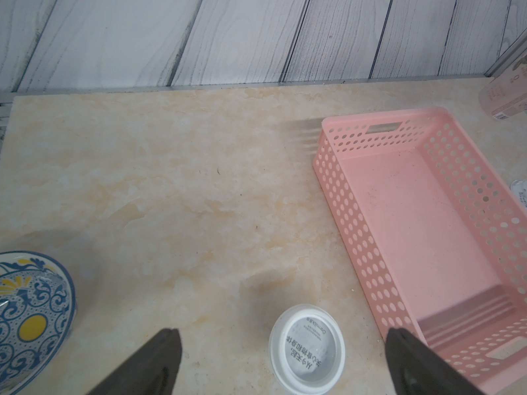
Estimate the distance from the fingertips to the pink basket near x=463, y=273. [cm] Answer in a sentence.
Distance from the claw tips to the pink basket is estimated at 38.0 cm.
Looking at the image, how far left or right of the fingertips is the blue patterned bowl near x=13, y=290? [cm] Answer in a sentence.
Taken left-right from the claw, the blue patterned bowl is located 26.6 cm left.
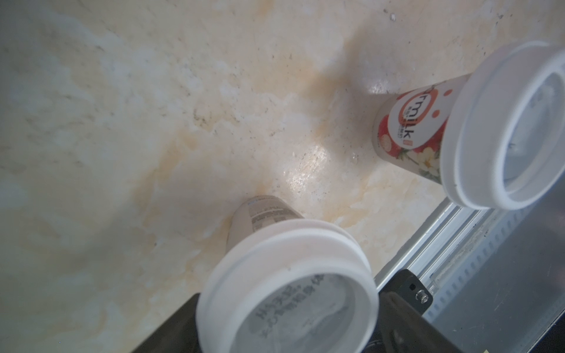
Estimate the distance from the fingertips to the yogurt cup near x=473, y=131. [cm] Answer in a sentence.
Distance from the claw tips to the yogurt cup near x=473, y=131 is estimated at 10.5 cm.
